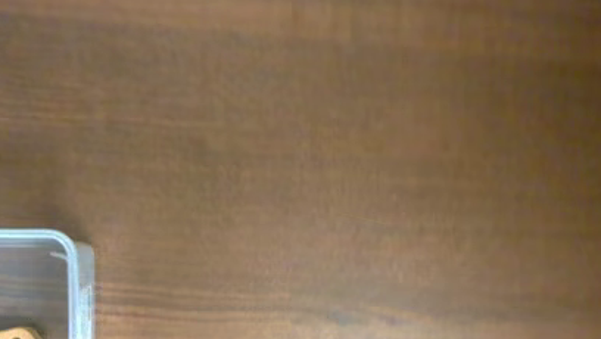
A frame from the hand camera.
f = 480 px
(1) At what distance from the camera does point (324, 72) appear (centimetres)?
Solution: 47.8 centimetres.
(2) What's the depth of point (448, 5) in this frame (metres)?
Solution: Its depth is about 0.513 metres.
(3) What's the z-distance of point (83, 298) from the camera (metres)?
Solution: Point (83, 298) sits about 0.353 metres away.
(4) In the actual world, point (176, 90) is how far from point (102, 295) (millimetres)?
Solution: The distance is about 197 millimetres.
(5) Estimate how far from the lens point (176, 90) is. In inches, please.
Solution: That's 17.7 inches.
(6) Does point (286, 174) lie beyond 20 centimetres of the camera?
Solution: Yes.
